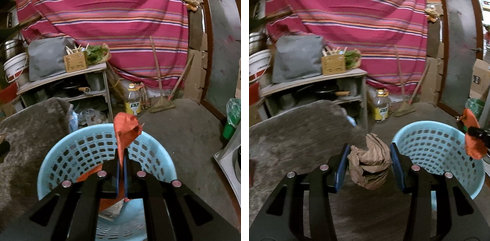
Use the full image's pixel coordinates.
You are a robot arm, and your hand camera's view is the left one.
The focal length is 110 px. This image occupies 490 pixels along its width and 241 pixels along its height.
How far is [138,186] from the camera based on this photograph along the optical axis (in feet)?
0.217

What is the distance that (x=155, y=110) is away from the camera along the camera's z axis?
1167 mm

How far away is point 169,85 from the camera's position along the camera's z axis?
1246 millimetres

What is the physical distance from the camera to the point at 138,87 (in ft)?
3.173

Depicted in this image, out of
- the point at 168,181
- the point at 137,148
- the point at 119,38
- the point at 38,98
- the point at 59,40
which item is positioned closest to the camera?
the point at 168,181

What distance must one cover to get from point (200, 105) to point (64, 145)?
5.098ft

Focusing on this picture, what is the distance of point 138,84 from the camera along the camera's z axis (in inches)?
44.62

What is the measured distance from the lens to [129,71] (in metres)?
1.111

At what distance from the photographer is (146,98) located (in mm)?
1208

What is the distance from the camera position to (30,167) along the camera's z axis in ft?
0.579

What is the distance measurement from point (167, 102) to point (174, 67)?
44.3cm

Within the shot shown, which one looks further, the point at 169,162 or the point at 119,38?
the point at 119,38

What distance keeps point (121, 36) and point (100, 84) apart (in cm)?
56.3

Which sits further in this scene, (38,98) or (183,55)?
(183,55)

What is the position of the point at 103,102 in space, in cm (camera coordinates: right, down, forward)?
(-16.0, -16.6, 105.1)

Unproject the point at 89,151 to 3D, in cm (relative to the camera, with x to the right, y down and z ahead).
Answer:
(-8.1, 8.0, 28.5)

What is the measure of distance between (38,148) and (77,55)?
2.149ft
